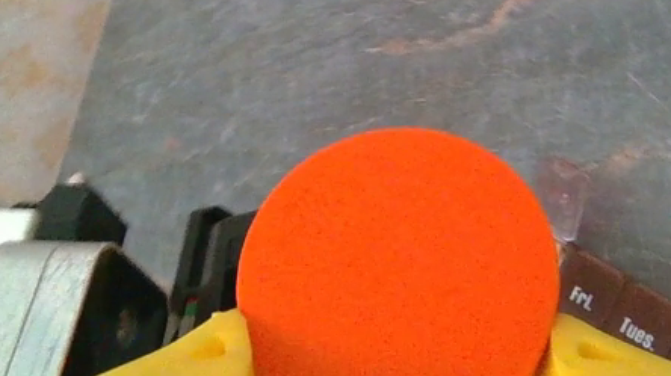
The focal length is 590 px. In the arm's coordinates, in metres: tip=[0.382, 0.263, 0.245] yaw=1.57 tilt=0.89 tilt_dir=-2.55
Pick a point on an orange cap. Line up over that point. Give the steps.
Orange cap: at (398, 281)
Spot straight below the gripper: (410, 354)
Offset right in the picture ≈ 0.005 m (measured parallel to the ground, though from here the point appears left of the landing spot)
Offset up in the picture ≈ 0.011 m
Picture right, in the arm's axes = (cos(yaw), sin(yaw)) = (cos(1.57), sin(1.57)) = (0.001, 1.000)
Picture up, in the arm's axes = (-sin(yaw), cos(yaw)) = (-1.000, 0.001)
Move = offset right × picture right + offset up × picture up = 0.005 × (0.001, 1.000) + 0.011 × (-1.000, 0.001) = (-0.011, 0.005) m
Target = tip + move = (0.382, 0.263) + (-0.011, 0.005) = (0.371, 0.268) m
Distance to move = √((-0.011)² + 0.005²) = 0.012 m
Lined up already (within 0.02 m)? 0.012 < 0.02, so yes
